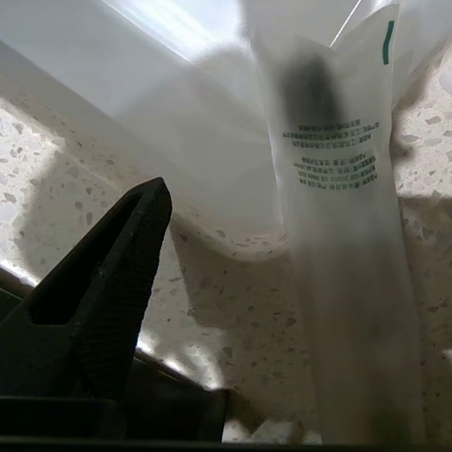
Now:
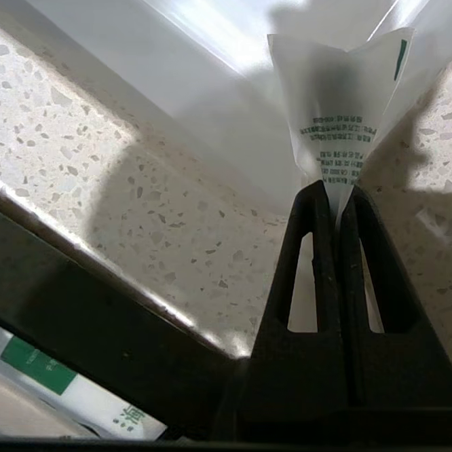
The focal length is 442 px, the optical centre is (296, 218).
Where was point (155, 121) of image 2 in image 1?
[103, 136]
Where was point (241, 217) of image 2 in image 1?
[206, 240]
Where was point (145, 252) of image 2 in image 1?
hidden
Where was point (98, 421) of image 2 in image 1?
out of view
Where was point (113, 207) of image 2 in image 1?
[61, 236]
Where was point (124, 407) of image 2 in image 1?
out of view
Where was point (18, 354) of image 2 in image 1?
out of view
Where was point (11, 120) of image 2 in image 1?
out of view
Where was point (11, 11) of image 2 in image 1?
out of view
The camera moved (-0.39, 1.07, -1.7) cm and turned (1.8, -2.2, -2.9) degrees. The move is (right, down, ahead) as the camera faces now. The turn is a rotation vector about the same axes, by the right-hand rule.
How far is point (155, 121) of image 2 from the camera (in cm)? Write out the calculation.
In image 1: (103, 136)
Lens distortion: small
Corrected for the turn = (103, 136) rotated by (-1.8, 2.2, 2.9) degrees = (128, 142)
Disparity in x = 128 - 155 = -27 px
Pixels from centre = 128 - 296 = -168 px
Depth = (focal length * move right - pixels from centre * move ahead) / disparity = (442 * (-0.39) - (-168) * (-1.7)) / (-27) = (-172.38 - 285.6) / (-27) = -457.98 / (-27) = 17.0 cm
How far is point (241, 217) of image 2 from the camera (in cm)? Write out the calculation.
In image 1: (206, 240)
Lens distortion: small
Corrected for the turn = (206, 240) rotated by (-1.8, 2.2, 2.9) degrees = (222, 250)
Disparity in y = 250 - 217 = 33 px
Pixels from centre = 250 - 218 = 32 px
Depth = (focal length * move down - pixels from centre * move ahead) / disparity = (442 * 1.07 - 32 * (-1.7)) / 33 = (472.94 - (-54.4)) / 33 = 527.34 / 33 = 16.0 cm
